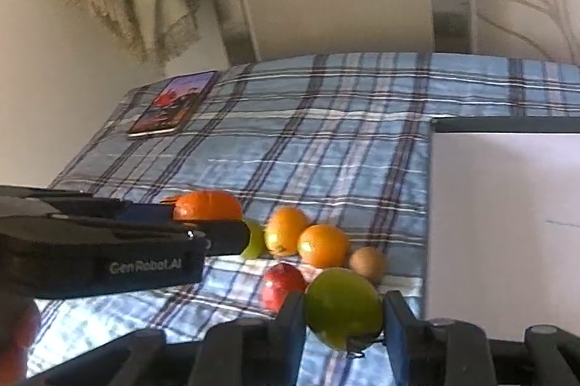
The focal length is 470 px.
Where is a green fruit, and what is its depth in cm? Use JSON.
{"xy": [343, 306], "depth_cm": 13.6}
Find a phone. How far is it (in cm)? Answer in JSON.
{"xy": [174, 103], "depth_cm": 58.7}
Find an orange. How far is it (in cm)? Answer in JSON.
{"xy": [207, 206], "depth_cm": 24.7}
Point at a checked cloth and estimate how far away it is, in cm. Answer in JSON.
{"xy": [333, 116], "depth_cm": 49.7}
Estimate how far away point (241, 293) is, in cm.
31.6
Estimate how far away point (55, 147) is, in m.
0.623
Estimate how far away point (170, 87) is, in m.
0.636
